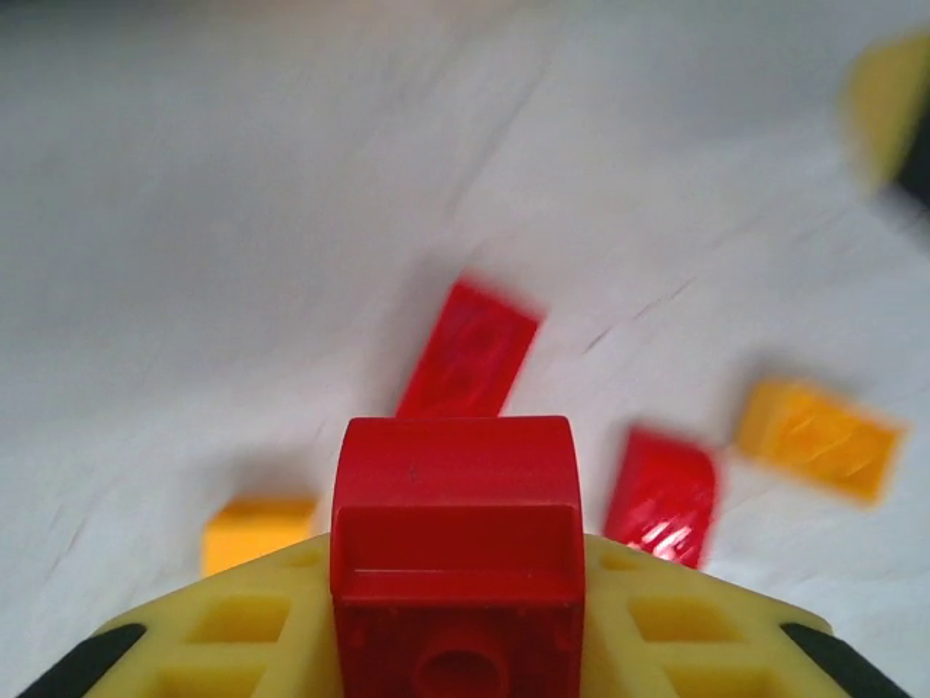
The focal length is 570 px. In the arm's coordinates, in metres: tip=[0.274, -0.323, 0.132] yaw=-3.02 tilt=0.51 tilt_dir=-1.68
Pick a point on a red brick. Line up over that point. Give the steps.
Red brick: pixel (458, 531)
Going straight down, the gripper lands at: (461, 566)
Error right in the image ≈ -0.004 m
Error up in the image ≈ 0.012 m
Image right, in the arm's axes = (cos(yaw), sin(yaw)) = (cos(-3.02), sin(-3.02)) = (-0.993, -0.121)
Image up, in the arm's axes = (-sin(yaw), cos(yaw)) = (0.121, -0.993)
Move = error right × image right + error up × image up = -0.004 × (-0.993, -0.121) + 0.012 × (0.121, -0.993) = (0.005, -0.011) m
New position = tip + move = (0.274, -0.323) + (0.005, -0.011) = (0.279, -0.334) m
Distance to move = √(0.005² + (-0.011)²) = 0.012 m
Lined up to begin with (within 0.02 m)? 0.012 < 0.02, so yes
